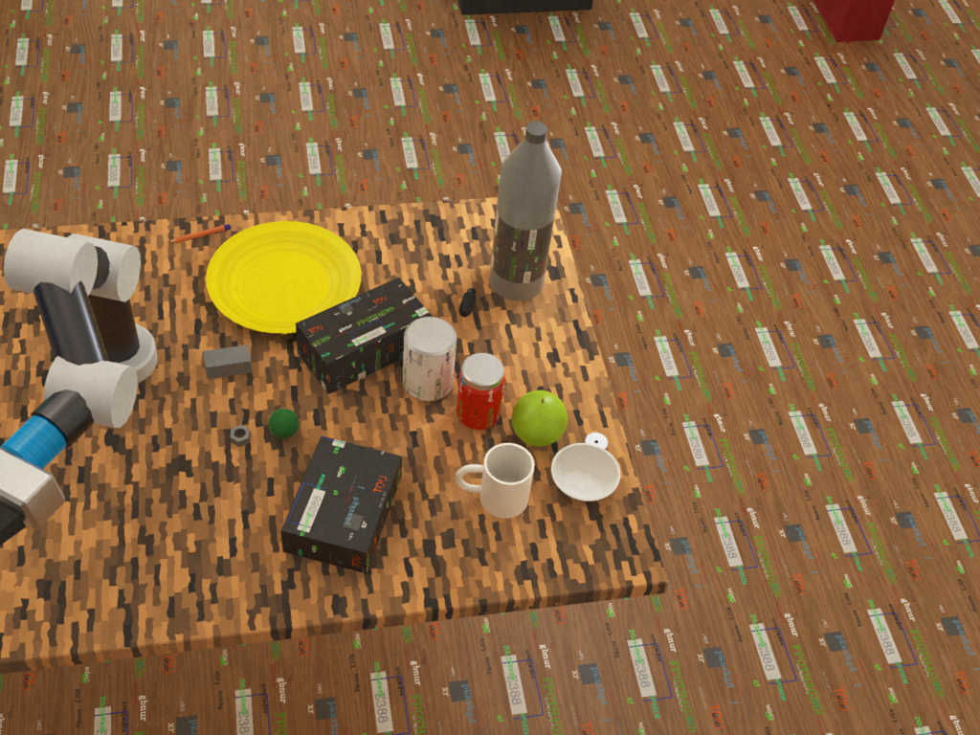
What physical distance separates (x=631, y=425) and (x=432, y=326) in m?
1.043

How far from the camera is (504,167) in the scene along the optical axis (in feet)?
5.860

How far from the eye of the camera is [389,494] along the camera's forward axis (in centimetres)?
165.3

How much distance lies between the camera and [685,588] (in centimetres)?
246.5

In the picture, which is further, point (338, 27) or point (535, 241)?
point (338, 27)

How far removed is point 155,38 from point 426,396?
205.9cm

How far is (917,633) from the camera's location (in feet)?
8.007

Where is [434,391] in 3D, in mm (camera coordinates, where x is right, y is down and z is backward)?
(-81, 35, -1793)

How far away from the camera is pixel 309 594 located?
160.3 cm

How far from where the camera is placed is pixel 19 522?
53.78 inches

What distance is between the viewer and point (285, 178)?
3.117 metres

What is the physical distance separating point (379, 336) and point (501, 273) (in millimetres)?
239

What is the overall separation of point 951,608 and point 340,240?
1.437m

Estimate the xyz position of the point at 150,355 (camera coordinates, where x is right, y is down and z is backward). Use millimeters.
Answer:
(-488, -17, -1787)

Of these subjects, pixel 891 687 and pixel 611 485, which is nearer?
pixel 611 485

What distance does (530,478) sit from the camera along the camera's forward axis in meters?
1.654

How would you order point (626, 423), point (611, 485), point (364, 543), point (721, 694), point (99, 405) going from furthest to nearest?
point (626, 423), point (721, 694), point (611, 485), point (364, 543), point (99, 405)
